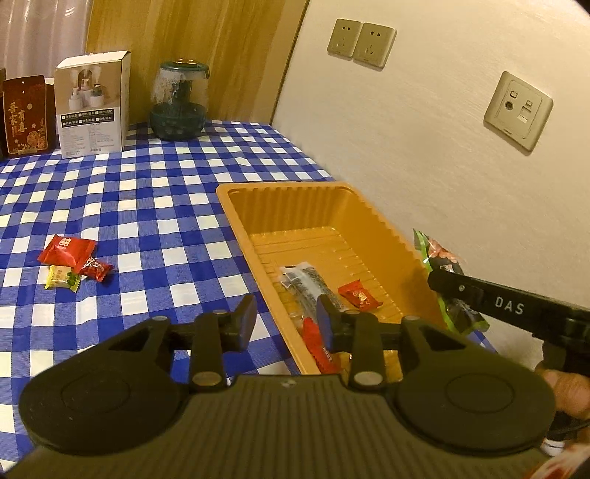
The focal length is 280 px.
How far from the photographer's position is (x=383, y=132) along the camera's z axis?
447 mm

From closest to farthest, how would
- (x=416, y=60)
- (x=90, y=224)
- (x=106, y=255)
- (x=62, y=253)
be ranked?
(x=62, y=253)
(x=106, y=255)
(x=90, y=224)
(x=416, y=60)

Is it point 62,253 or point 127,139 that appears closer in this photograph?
point 62,253

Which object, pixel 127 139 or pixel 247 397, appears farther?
pixel 127 139

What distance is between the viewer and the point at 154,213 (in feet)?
1.14

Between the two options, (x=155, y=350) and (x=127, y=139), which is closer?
(x=155, y=350)

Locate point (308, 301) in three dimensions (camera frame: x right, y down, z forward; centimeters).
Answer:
(2.2, 7.0, 27.8)

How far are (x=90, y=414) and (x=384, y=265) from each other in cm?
35.8

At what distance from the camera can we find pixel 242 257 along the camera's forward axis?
0.33m

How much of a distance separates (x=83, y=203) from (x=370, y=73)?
534mm

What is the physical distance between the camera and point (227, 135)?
0.60m

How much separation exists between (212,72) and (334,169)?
14.70 inches

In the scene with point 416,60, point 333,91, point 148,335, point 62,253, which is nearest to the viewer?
point 148,335

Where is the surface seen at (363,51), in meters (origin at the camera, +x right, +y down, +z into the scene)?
(0.149, -0.351, 0.434)

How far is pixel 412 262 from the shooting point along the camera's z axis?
1.042ft

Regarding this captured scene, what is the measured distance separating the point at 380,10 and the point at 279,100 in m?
0.38

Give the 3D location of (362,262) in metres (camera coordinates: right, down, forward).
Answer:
(0.107, 0.043, 0.379)

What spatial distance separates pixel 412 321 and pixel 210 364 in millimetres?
71

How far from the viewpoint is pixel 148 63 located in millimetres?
464

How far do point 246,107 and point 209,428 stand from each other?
738 mm

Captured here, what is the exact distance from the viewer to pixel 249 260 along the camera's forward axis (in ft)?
0.79

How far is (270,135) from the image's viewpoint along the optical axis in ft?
2.19

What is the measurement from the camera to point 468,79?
0.29m
